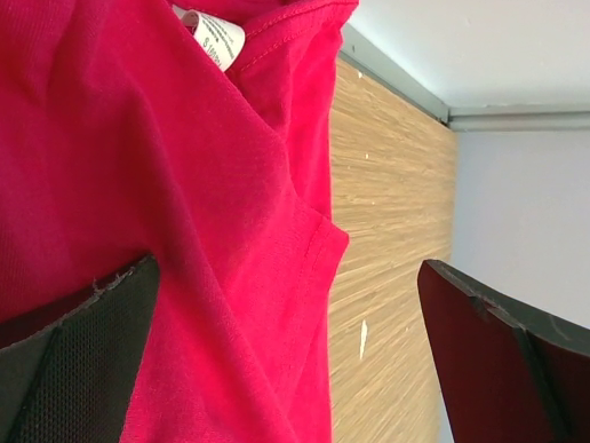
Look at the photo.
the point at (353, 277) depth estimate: 31.0 cm
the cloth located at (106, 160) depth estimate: 12.4 cm
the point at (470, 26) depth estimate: 29.0 cm
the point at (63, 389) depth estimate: 8.8 cm
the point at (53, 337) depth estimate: 8.4 cm
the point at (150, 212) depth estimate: 13.1 cm
